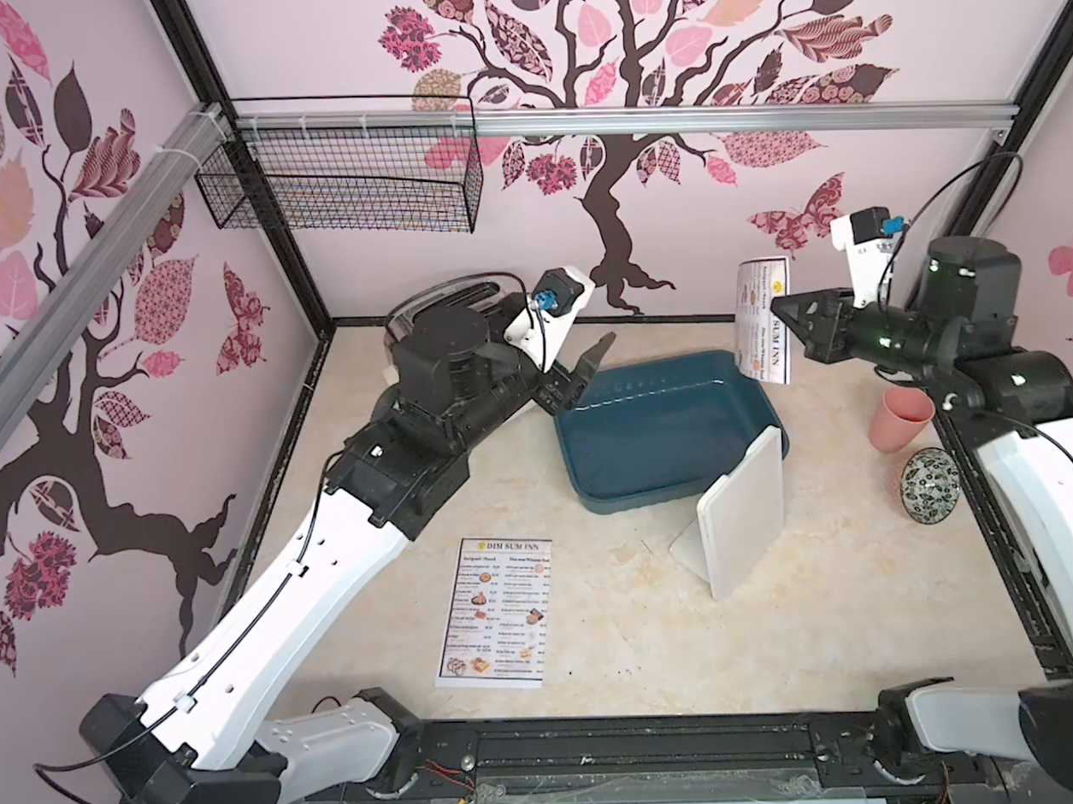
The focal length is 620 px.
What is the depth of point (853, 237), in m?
0.59
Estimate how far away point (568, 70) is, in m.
0.91
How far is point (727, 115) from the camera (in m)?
0.95
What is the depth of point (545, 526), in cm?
94.5
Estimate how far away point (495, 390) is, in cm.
52.9
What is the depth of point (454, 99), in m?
0.93
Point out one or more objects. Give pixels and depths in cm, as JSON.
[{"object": "white acrylic menu holder", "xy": [746, 503], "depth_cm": 89.1}, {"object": "black wire basket", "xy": [417, 178], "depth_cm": 81.7}]
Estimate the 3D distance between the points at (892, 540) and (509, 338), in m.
0.70
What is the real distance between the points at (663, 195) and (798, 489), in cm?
54.6
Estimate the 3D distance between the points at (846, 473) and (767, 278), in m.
0.49
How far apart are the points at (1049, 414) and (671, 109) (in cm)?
69.9
